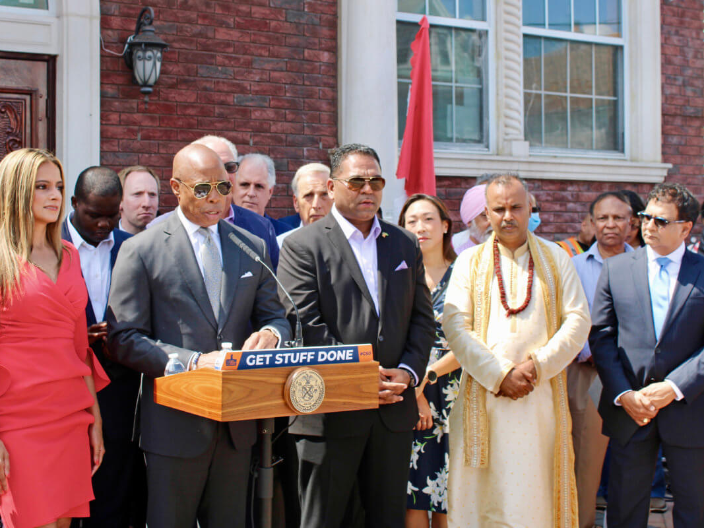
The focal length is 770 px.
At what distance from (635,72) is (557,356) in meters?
5.50

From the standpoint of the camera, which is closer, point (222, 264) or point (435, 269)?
point (222, 264)

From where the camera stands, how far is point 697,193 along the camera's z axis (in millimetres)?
8805

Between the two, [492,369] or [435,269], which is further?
[435,269]

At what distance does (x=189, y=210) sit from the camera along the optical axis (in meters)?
3.28

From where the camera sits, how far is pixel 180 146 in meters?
6.26

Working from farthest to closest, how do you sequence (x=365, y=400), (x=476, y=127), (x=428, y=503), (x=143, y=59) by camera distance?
(x=476, y=127) → (x=143, y=59) → (x=428, y=503) → (x=365, y=400)

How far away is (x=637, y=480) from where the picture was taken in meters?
4.19

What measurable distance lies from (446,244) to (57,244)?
2.44 meters

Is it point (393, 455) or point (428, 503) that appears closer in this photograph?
point (393, 455)

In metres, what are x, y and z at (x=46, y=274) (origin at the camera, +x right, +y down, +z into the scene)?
(-1.25, 0.04, 3.13)

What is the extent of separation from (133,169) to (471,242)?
8.21 ft

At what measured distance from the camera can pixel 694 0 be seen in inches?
343

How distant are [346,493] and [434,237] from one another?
71.4 inches

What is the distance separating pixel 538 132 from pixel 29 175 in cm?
606

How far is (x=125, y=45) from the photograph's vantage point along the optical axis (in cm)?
602

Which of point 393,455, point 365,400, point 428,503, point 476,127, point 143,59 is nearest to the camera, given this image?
point 365,400

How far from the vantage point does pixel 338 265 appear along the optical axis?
11.9ft

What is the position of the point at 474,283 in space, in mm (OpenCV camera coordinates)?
(670, 107, 4239)

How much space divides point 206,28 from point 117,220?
2.98 metres

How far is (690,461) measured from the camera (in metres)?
4.12

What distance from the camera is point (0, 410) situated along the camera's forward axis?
2.97 m

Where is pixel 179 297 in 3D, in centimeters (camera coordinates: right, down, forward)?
(-70, 14, 313)
